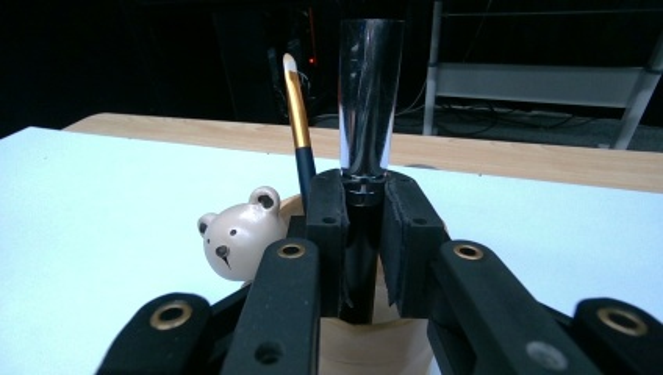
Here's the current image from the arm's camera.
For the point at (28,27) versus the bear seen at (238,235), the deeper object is the point at (28,27).
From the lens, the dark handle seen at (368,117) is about 8.9 cm away.
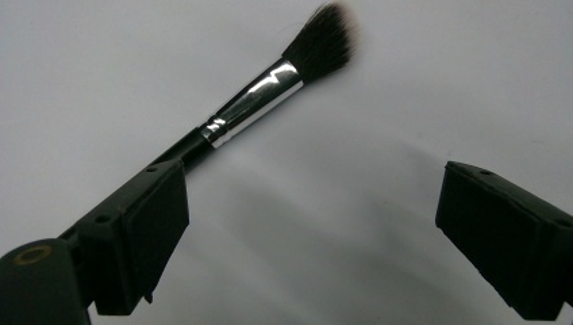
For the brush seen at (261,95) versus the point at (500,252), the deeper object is the brush seen at (261,95).
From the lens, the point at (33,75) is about 13.9 cm away.
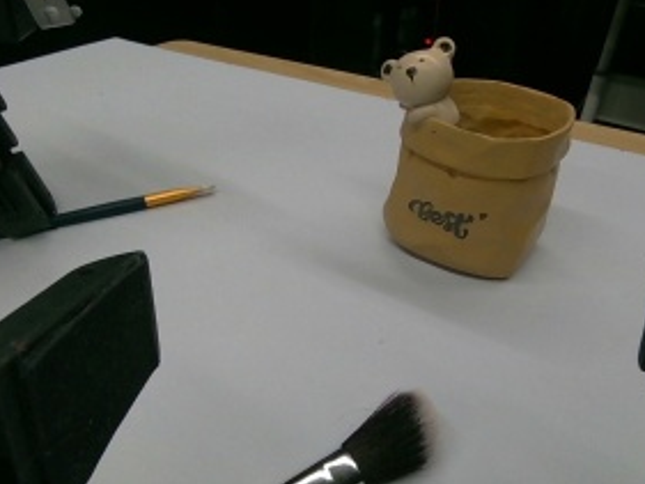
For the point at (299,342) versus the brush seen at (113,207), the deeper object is the brush seen at (113,207).
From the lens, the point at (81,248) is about 28.3 cm away.
